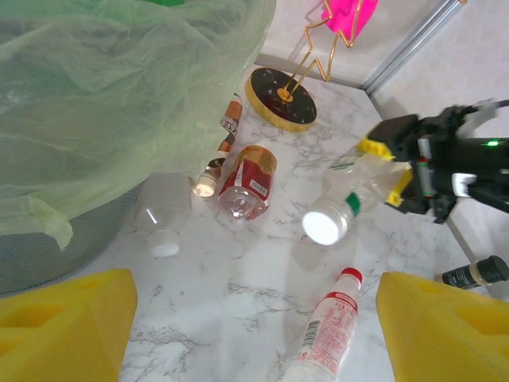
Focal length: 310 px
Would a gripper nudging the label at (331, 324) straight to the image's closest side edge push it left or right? Right
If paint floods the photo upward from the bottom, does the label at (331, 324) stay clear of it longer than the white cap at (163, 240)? No
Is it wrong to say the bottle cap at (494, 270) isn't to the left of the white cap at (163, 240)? No
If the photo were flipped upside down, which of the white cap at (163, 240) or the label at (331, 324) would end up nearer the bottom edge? The white cap
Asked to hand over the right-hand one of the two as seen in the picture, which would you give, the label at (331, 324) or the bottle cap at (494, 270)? The bottle cap
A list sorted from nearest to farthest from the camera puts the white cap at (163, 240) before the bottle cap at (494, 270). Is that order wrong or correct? Correct
